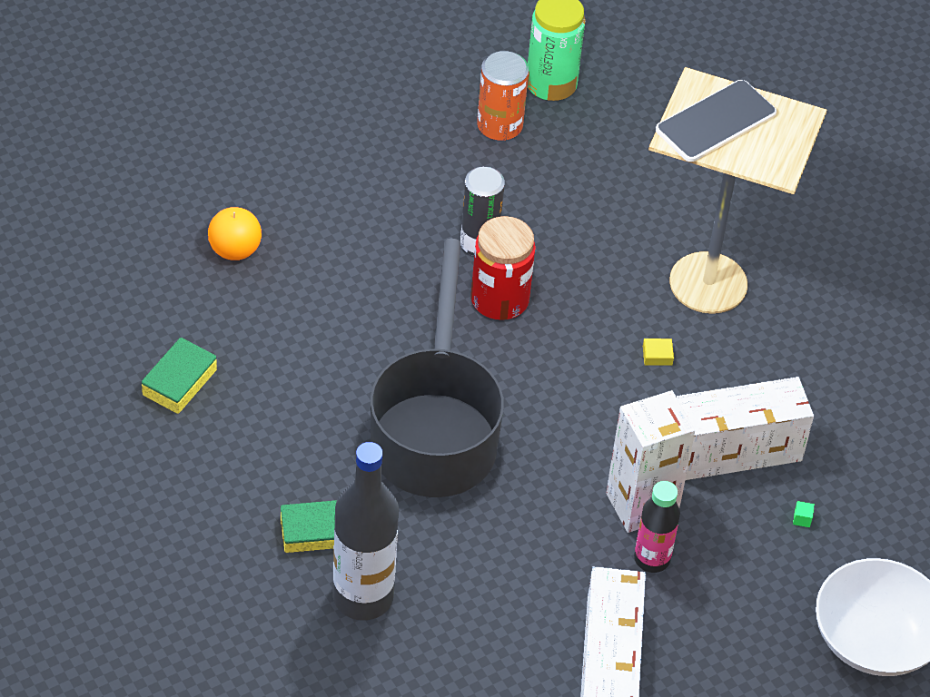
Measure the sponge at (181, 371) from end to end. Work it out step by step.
Actual span ~ 9.5 cm
Opposite edges: (156, 401), (202, 348)
Span in the image = sqrt((202 - 156)**2 + (401 - 348)**2) = 70 px
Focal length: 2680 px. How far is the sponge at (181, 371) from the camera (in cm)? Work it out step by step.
Distance = focal length * actual span / span in the image = 2680 * 9.5 / 70 = 363.7 cm
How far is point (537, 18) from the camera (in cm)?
376.9
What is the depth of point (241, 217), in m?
3.62
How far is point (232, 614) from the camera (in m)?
3.30
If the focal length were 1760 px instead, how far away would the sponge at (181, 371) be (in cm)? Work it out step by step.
Distance = focal length * actual span / span in the image = 1760 * 9.5 / 70 = 238.9 cm
